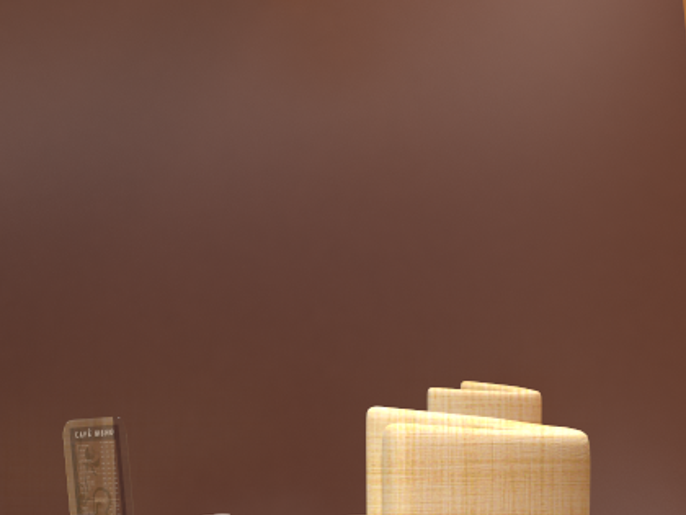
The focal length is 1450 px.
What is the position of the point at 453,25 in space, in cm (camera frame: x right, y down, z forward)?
(36, -77, 492)

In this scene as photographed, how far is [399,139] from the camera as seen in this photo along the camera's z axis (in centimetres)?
491

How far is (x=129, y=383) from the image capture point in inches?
195

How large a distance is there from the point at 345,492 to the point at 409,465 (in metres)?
3.66

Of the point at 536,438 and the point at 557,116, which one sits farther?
the point at 557,116

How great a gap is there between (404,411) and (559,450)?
21.4 inches

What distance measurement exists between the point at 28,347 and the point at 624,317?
2.02 metres

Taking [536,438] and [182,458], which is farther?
[182,458]

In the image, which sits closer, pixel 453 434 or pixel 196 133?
pixel 453 434

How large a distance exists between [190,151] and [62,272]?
61 cm

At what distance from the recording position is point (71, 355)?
497 cm

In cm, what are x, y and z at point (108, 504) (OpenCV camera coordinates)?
(-57, 60, 350)

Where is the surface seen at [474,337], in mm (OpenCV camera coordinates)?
(435, 267, 4832)

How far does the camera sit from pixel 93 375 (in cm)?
496

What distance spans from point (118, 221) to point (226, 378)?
0.66 metres

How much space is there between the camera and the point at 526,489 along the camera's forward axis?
1329mm

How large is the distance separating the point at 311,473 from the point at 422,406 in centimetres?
44

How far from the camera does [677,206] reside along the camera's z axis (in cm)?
476

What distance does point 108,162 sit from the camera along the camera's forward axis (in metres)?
5.01

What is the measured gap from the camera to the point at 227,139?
4984 mm

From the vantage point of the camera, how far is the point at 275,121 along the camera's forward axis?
4969mm
